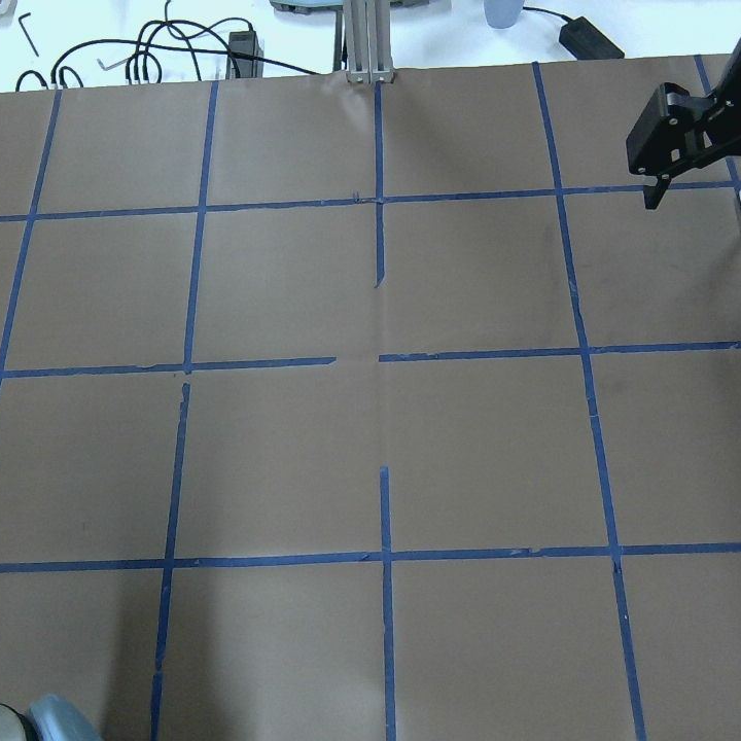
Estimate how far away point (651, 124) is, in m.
0.469
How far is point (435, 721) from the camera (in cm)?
71.1
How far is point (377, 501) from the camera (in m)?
0.807
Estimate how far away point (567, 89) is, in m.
1.043
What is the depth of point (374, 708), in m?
0.719
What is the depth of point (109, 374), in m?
0.899
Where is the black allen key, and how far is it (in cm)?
(25, 15), 129.0 cm
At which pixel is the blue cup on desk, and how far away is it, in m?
(499, 13), 1.182 m
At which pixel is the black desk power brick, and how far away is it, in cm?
(577, 35), 116.6 cm
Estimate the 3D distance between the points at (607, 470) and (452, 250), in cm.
34.1
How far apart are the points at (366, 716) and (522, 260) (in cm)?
56.9
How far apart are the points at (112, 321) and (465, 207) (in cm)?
49.1
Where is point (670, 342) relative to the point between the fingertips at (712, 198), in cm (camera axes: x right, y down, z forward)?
10.8, 9.5, 33.1
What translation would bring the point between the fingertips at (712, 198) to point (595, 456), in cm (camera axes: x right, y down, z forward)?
0.2, 22.7, 28.2
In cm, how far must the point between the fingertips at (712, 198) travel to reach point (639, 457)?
36.3
